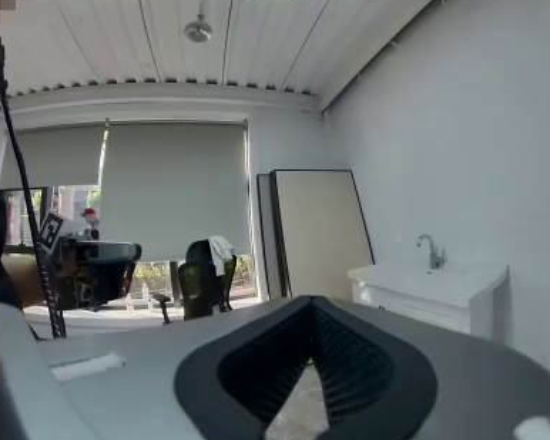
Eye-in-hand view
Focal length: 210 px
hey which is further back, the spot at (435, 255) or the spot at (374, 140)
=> the spot at (374, 140)
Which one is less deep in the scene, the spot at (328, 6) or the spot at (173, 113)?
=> the spot at (328, 6)
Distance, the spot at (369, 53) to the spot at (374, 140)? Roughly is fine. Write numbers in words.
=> eighty-seven centimetres
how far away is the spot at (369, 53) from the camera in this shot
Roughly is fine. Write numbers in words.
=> one hundred fifty-two centimetres
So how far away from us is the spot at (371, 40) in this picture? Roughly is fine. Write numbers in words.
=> one hundred forty-four centimetres
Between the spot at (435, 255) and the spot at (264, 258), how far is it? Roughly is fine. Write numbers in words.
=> one hundred sixty-two centimetres
